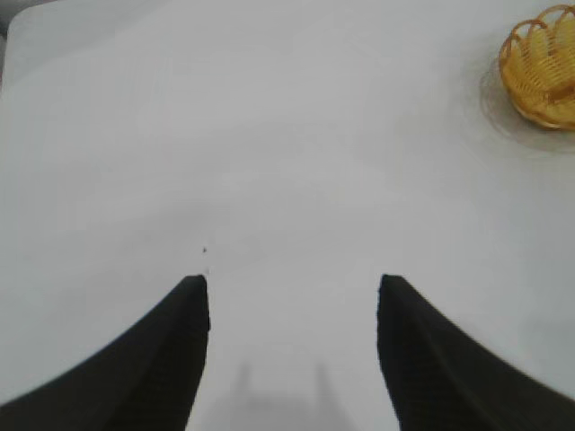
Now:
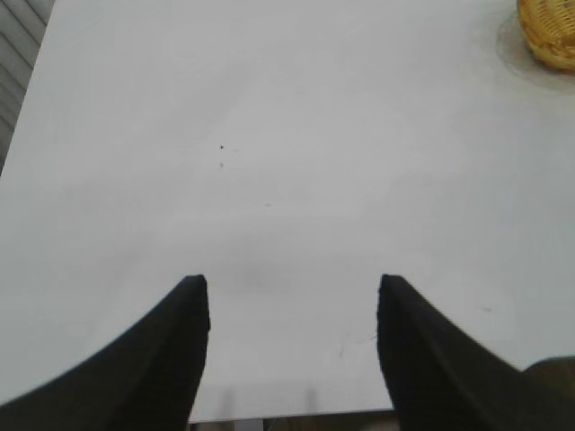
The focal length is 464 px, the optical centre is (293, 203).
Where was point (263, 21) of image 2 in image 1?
[230, 97]
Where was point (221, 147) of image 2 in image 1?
[203, 256]
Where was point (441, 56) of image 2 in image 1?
[423, 121]
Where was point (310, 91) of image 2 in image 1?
[290, 177]
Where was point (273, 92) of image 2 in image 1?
[251, 184]
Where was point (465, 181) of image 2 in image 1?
[465, 271]
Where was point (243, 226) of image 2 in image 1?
[237, 350]
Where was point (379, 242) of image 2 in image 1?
hidden
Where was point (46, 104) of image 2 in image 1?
[8, 224]
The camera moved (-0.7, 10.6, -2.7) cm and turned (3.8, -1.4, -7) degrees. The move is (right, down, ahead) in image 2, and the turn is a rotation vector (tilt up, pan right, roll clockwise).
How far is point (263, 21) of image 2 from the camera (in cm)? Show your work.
Match in image 1: (230, 97)
Lens distortion: small
Corrected for the turn = (230, 97) rotated by (-3.8, 1.4, 7) degrees = (254, 123)
Parallax in y = 123 - 21 = 102 px
Pixels from centre = 123 - 203 = -80 px
Depth = (focal length * move down - pixels from centre * move ahead) / parallax = (464 * 10.6 - (-80) * (-2.7)) / 102 = (4918.4 - 216) / 102 = 4702.4 / 102 = 46.1 cm
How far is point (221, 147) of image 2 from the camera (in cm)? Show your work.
Match in image 1: (203, 256)
Lens distortion: small
Corrected for the turn = (203, 256) rotated by (-3.8, 1.4, 7) degrees = (206, 276)
Parallax in y = 276 - 147 = 129 px
Pixels from centre = 276 - 203 = 73 px
Depth = (focal length * move down - pixels from centre * move ahead) / parallax = (464 * 10.6 - 73 * (-2.7)) / 129 = (4918.4 - (-197.1)) / 129 = 5115.5 / 129 = 39.7 cm
